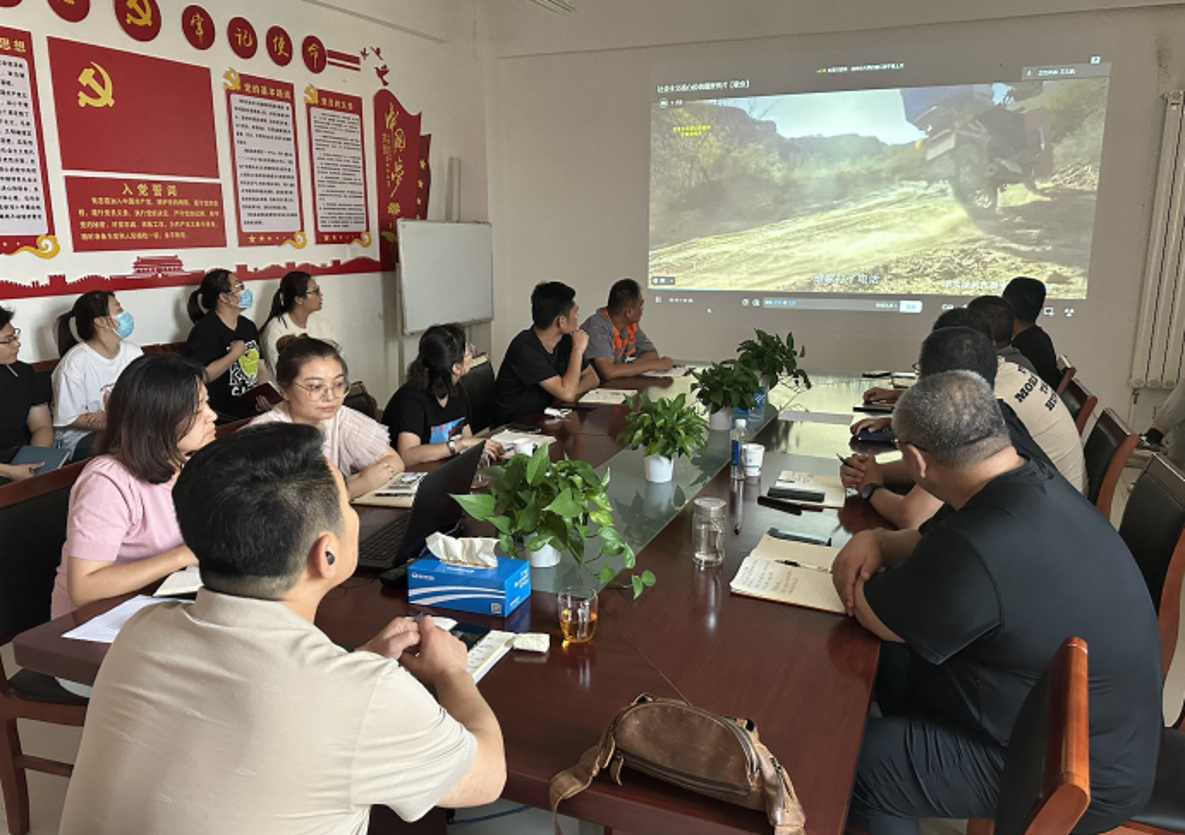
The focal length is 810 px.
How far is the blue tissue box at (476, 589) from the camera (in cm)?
164.9
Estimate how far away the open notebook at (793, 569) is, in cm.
181.2
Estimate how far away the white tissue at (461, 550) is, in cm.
170.3
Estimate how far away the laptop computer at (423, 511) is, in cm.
189.3
